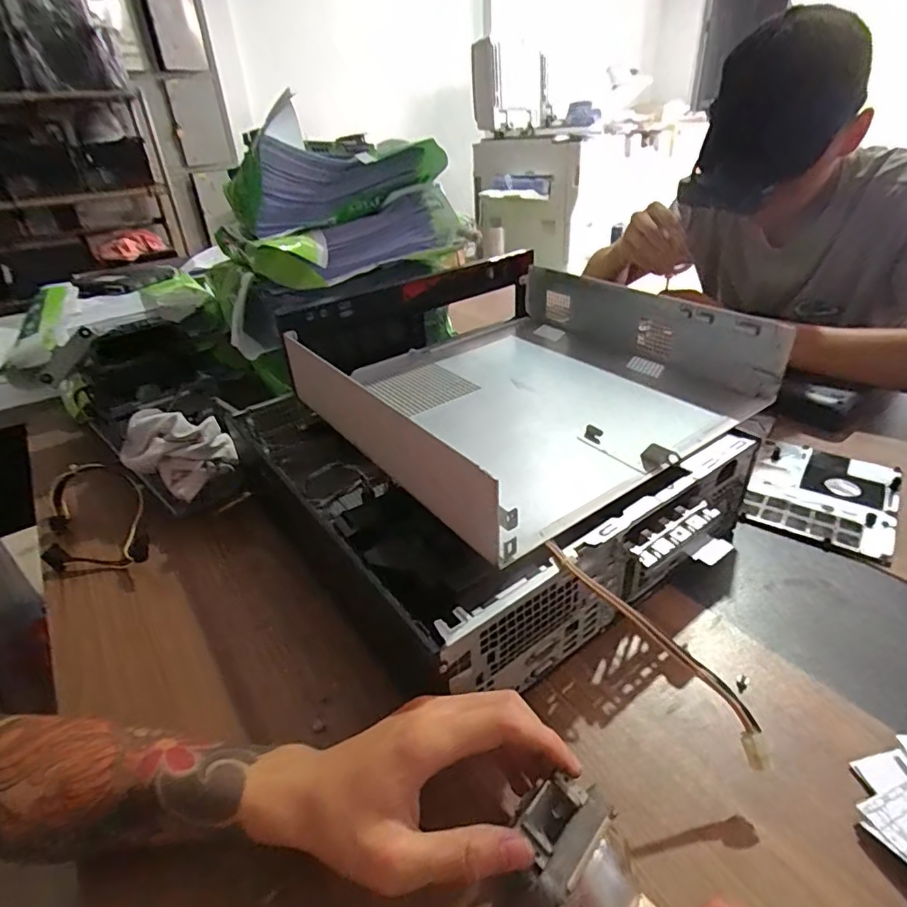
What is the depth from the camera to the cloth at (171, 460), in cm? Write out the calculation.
Edge pixels: (118, 455), (238, 455)
True span across the line of sight ≈ 12.7 cm
Span in pixels = 238 - 118 = 120 px
Focal length ≈ 530 px
Depth = focal length * true span / span in pixels = 530 * 12.7 / 120 = 56.1 cm
